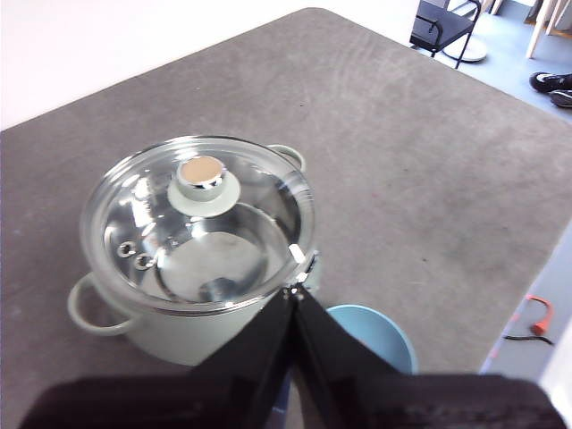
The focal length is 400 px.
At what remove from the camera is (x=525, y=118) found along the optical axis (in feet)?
2.624

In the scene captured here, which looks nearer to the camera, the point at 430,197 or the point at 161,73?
the point at 430,197

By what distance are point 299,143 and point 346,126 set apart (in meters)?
0.103

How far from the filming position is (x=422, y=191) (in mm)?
658

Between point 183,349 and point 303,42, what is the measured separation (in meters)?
0.768

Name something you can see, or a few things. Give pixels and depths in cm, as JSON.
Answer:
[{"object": "chair", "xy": [442, 27], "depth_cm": 176.8}]

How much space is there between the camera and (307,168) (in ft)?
2.221

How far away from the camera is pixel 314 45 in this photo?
94.5 centimetres

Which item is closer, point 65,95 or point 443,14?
point 65,95

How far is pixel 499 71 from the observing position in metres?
2.288

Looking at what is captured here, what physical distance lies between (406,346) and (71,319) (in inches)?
15.58

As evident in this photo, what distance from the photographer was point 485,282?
554 mm

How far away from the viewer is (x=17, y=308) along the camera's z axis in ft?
1.654

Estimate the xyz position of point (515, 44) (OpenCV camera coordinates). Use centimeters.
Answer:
(136.5, -104.9, 249.8)

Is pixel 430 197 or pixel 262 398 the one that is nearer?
pixel 262 398

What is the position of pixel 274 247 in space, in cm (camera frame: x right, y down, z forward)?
(-2.2, 4.0, 50.6)

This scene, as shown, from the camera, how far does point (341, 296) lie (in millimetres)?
527

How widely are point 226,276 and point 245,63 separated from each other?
562 mm
